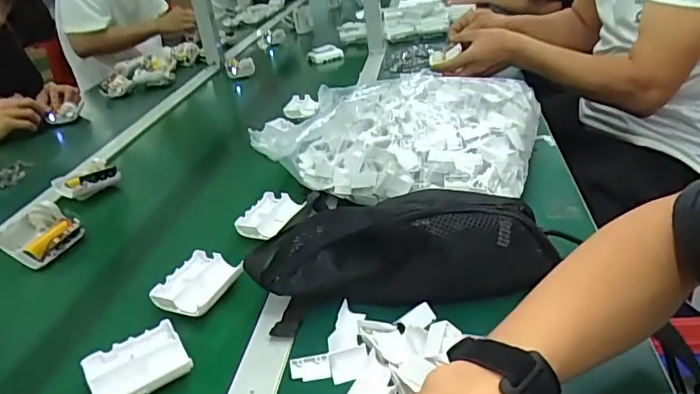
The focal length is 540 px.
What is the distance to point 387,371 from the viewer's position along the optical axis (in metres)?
0.434

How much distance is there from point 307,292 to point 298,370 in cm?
7.9

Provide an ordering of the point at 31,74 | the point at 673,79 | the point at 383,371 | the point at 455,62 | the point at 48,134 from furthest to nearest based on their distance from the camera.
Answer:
the point at 31,74, the point at 48,134, the point at 455,62, the point at 673,79, the point at 383,371

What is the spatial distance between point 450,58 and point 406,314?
25.02 inches

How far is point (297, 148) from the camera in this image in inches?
29.53

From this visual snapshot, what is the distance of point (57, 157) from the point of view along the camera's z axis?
45.87 inches

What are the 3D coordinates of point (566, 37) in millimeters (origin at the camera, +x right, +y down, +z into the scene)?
(441, -327, 1108)

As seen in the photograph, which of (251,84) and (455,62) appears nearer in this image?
(455,62)

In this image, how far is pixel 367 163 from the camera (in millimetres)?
667

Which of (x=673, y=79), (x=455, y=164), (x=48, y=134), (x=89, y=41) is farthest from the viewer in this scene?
(x=89, y=41)

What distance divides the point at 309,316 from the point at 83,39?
1424 mm

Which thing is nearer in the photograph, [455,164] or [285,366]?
[285,366]

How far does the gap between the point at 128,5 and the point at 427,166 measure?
150.4cm

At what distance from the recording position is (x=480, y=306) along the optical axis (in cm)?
49.8

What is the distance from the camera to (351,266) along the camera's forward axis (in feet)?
1.622

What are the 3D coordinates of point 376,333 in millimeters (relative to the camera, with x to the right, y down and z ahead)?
(22, 117, 463)

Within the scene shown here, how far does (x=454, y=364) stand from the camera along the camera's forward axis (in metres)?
0.326

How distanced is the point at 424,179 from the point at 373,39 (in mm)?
893

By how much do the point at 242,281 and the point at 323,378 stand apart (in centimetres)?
15.0

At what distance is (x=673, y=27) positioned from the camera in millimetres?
779

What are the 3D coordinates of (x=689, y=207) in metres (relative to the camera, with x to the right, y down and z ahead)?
(0.218, 0.006, 0.349)

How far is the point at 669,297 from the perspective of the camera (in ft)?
1.152

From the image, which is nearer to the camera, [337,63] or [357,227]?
[357,227]
